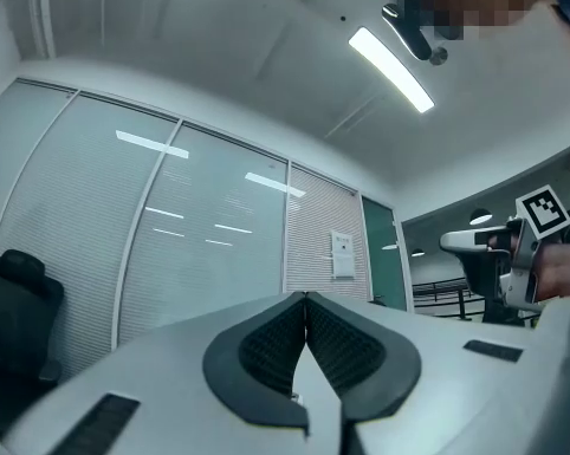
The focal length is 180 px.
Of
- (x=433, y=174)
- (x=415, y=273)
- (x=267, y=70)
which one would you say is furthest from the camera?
(x=415, y=273)

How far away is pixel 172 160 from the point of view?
1186mm

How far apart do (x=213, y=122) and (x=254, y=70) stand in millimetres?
1171

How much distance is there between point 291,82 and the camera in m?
1.98

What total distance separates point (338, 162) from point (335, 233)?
1020 mm

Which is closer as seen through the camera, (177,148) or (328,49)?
(177,148)

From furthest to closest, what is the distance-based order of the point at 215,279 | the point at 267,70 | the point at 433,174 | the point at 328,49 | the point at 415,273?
the point at 415,273 > the point at 433,174 > the point at 267,70 > the point at 328,49 > the point at 215,279

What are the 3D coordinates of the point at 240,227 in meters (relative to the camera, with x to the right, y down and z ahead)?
(-0.332, 0.002, 1.331)

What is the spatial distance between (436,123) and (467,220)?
371.7 centimetres

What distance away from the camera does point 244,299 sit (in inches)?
47.42

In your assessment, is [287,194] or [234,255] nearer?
[234,255]

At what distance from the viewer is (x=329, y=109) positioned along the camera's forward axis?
233.5cm

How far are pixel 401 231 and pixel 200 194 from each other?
2770mm

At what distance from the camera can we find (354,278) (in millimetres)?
1730

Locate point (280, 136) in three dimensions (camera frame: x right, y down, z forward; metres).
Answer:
(-0.060, -0.984, 1.784)

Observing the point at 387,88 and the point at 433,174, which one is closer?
the point at 387,88

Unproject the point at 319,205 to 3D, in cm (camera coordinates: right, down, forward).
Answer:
(35.6, -22.9, 178.7)

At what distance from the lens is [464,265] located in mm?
197

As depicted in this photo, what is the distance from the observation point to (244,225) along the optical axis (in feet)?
4.42

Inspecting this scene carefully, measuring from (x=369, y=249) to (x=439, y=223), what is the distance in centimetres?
470.9

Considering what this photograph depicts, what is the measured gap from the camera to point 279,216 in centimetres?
151.9

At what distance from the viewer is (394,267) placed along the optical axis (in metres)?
2.17

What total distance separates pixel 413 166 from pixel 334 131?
1621 mm
